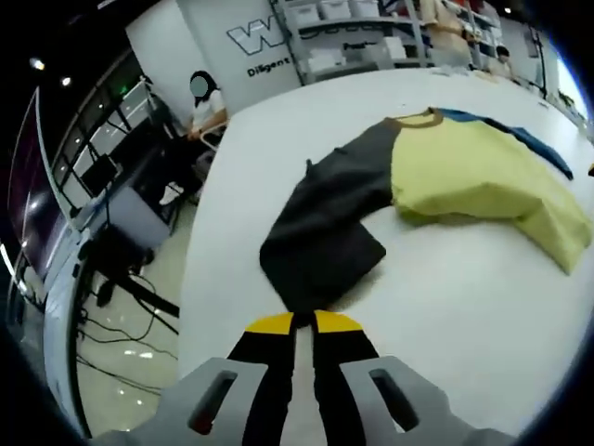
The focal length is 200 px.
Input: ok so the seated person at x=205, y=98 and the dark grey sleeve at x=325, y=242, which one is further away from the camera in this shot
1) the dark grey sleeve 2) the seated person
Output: 2) the seated person
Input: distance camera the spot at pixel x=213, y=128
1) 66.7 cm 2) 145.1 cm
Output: 2) 145.1 cm
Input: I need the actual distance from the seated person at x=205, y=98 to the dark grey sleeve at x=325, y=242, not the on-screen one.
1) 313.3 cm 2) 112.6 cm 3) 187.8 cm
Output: 3) 187.8 cm
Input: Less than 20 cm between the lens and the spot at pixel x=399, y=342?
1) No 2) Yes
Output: 2) Yes
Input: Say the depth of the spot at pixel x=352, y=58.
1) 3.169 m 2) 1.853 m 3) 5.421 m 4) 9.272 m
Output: 2) 1.853 m
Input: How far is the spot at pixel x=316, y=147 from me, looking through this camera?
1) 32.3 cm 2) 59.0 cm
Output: 1) 32.3 cm
